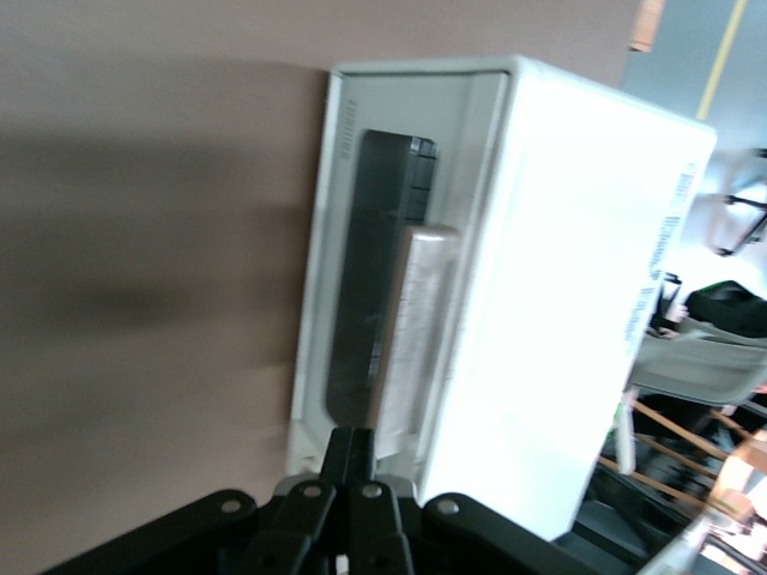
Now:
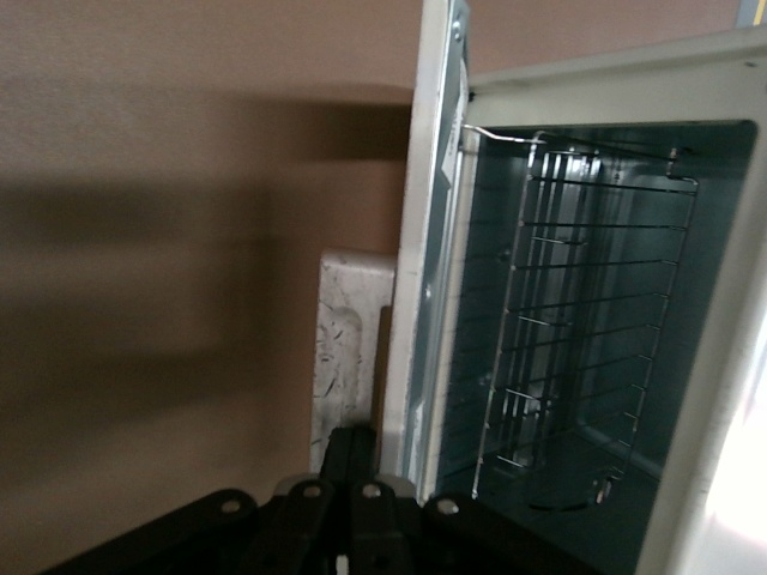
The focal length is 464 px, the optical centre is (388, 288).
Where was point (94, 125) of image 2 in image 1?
[33, 77]
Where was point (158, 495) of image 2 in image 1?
[86, 380]
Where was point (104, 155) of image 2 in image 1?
[42, 102]
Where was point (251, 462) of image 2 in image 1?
[166, 364]
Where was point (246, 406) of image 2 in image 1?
[162, 317]
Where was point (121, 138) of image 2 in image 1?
[57, 90]
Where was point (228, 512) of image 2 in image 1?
on the gripper
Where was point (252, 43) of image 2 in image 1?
[170, 21]
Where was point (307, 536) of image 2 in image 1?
on the gripper
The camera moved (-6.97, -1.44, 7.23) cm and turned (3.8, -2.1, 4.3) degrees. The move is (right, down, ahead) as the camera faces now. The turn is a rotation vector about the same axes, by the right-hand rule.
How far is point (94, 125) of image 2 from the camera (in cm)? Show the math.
In image 1: (33, 77)
Lens distortion: small
Corrected for the turn = (33, 77) rotated by (-3.8, 2.1, -4.3) degrees = (55, 143)
Shift in x = 55 - 94 = -39 px
Pixels from centre = 55 - 388 = -333 px
Depth = (focal length * move right - pixels from centre * move ahead) / shift = (464 * (-6.97) - (-333) * 7.23) / (-39) = (-3234.08 - (-2407.59)) / (-39) = -826.49 / (-39) = 21.2 cm
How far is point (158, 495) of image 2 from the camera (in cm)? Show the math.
In image 1: (86, 380)
Lens distortion: small
Corrected for the turn = (86, 380) rotated by (-3.8, 2.1, -4.3) degrees = (114, 432)
Shift in y = 432 - 495 = -63 px
Pixels from centre = 432 - 288 = 144 px
Depth = (focal length * move down - pixels from centre * move ahead) / shift = (464 * (-1.44) - 144 * 7.23) / (-63) = (-668.16 - 1041.12) / (-63) = -1709.28 / (-63) = 27.1 cm
